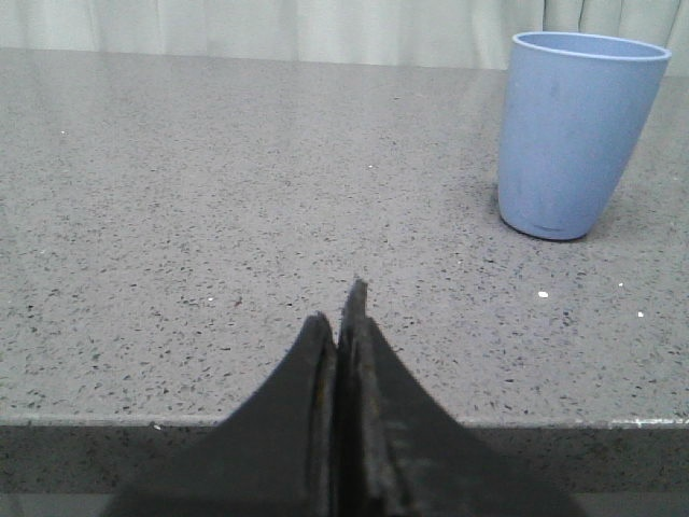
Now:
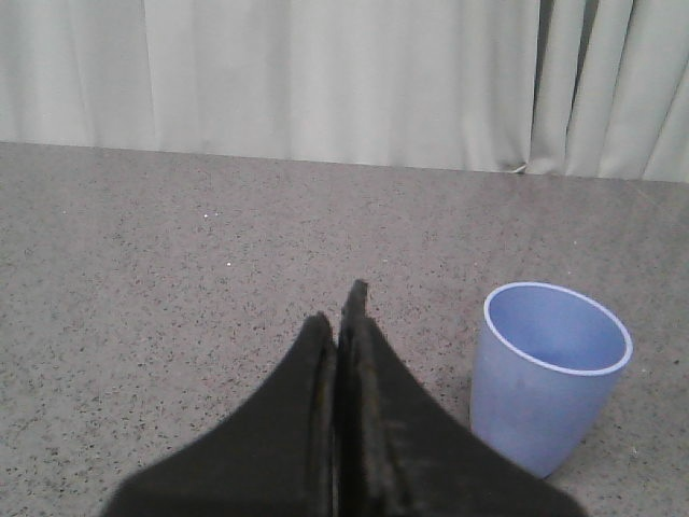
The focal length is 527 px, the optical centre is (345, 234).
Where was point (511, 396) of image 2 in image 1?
[545, 114]
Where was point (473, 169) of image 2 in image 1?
[484, 67]
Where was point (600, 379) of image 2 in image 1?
[640, 68]
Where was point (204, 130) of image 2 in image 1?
[209, 31]
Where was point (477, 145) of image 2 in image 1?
[488, 41]
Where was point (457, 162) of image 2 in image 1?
[468, 60]
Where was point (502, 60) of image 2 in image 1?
out of view
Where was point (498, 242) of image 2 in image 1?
hidden
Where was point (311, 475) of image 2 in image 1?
on the gripper
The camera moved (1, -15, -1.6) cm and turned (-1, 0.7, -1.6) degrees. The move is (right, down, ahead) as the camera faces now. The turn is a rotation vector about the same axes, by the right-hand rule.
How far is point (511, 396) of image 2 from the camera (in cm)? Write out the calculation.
In image 1: (545, 114)
Lens distortion: small
With the camera's turn undone = (545, 114) rotated by (1, -0.7, 1.6) degrees = (542, 110)
Shift in y = 110 − 396 = -286 px
Pixels from centre = 110 − 234 = -124 px
Depth = (focal length × move down − pixels from centre × move ahead) ÷ shift = (527 × (-15) − (-124) × (-1.6)) ÷ (-286) = (-7905 − 198.4) ÷ (-286) = -8103.4 ÷ (-286) = 28.3 cm
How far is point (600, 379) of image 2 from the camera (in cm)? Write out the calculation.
In image 1: (640, 68)
Lens distortion: small
With the camera's turn undone = (640, 68) rotated by (1, -0.7, 1.6) degrees = (638, 67)
Shift in y = 67 − 379 = -312 px
Pixels from centre = 67 − 234 = -167 px
Depth = (focal length × move down − pixels from centre × move ahead) ÷ shift = (527 × (-15) − (-167) × (-1.6)) ÷ (-312) = (-7905 − 267.2) ÷ (-312) = -8172.2 ÷ (-312) = 26.2 cm
